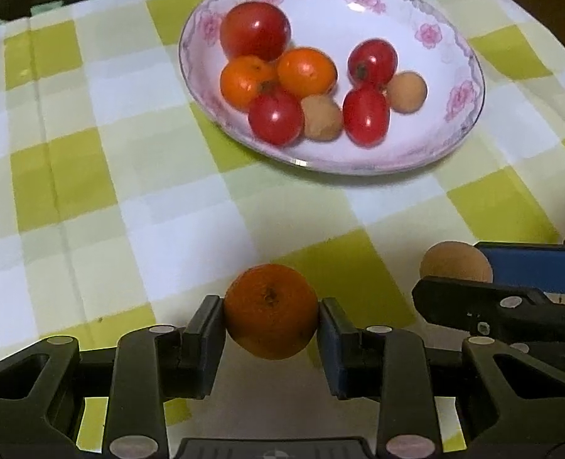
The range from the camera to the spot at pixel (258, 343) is 13.9 cm.
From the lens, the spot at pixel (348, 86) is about 27.6 cm away.
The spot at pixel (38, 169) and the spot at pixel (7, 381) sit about 18.1 cm from each other.
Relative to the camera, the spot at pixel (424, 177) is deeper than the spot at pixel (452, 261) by 8.8 cm.
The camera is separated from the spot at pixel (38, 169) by 23.2 cm.
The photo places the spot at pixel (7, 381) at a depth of 8.1 cm.
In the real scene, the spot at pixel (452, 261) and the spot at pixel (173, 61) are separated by 21.4 cm, point to point.
